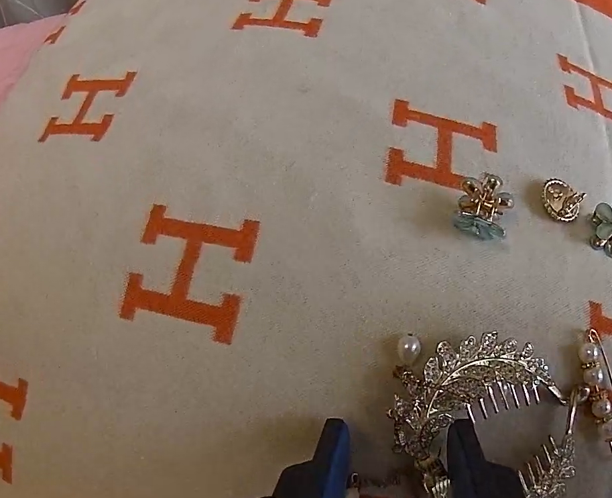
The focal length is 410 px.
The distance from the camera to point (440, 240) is 14.2 centimetres.
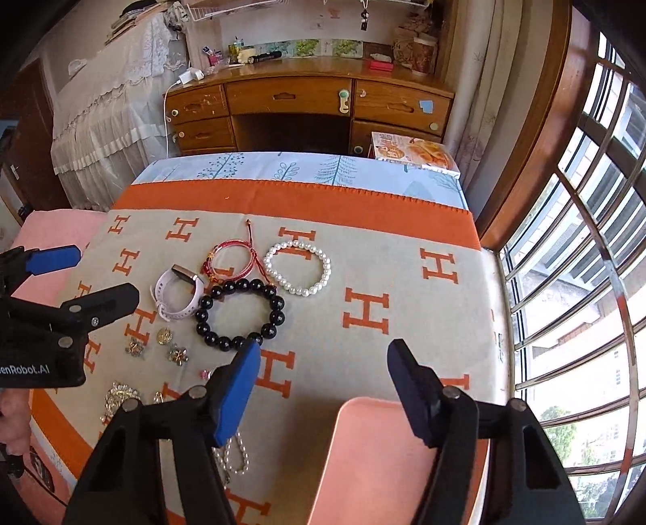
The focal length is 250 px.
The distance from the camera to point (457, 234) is 29.7 centimetres.
